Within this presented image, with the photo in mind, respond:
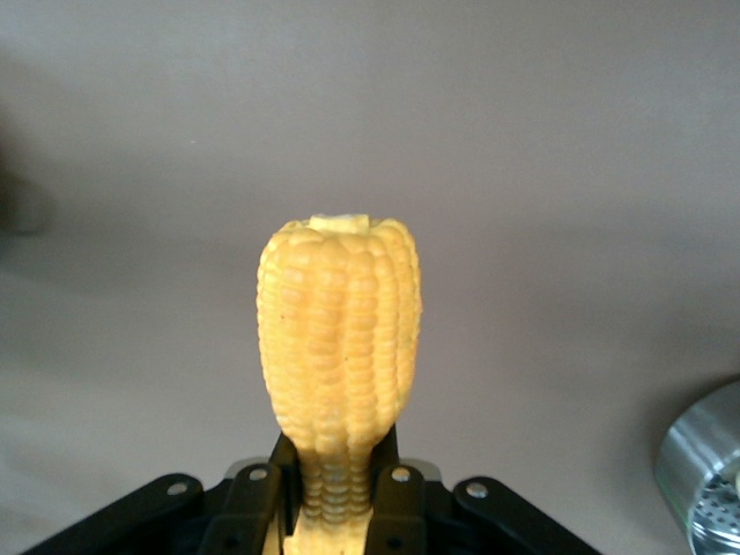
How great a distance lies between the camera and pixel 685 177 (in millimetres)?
394

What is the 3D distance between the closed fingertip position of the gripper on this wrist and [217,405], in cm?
46.5

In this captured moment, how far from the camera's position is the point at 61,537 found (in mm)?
93

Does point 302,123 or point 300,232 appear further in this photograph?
point 302,123

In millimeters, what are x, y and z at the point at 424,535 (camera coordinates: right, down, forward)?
(10, 52, 89)

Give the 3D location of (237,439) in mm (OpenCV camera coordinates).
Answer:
(-179, 213, 590)

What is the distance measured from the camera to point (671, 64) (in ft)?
1.206

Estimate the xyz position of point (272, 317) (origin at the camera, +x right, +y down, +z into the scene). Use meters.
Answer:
(-0.027, 0.010, 0.119)

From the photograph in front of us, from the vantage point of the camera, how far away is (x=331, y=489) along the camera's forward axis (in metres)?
0.130

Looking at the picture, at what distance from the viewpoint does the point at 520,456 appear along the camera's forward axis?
52.2 centimetres

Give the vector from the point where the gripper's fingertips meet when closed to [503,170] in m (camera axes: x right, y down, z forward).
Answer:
(0.133, -0.162, 0.255)

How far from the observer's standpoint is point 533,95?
1.289ft

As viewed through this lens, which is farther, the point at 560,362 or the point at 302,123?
the point at 560,362

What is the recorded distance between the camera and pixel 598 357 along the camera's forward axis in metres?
0.465

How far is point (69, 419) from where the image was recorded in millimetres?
633

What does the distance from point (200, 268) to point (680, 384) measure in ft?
1.750

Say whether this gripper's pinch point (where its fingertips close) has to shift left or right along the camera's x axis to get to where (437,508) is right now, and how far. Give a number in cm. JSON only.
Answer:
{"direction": "right", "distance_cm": 2.7}

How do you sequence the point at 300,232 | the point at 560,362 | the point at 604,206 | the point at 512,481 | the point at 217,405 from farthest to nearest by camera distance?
the point at 217,405
the point at 512,481
the point at 560,362
the point at 604,206
the point at 300,232

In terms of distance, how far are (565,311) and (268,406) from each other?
0.367m

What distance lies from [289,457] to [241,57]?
0.409 m

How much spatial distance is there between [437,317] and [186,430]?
379mm

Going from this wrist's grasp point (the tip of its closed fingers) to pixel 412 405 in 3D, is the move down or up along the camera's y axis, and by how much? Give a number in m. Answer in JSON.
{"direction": "down", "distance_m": 0.087}

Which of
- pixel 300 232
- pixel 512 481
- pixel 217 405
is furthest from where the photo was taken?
pixel 217 405

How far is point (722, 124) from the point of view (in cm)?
37.6

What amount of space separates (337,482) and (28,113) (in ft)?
1.851

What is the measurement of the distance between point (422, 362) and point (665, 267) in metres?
0.259

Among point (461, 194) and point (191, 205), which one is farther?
point (191, 205)
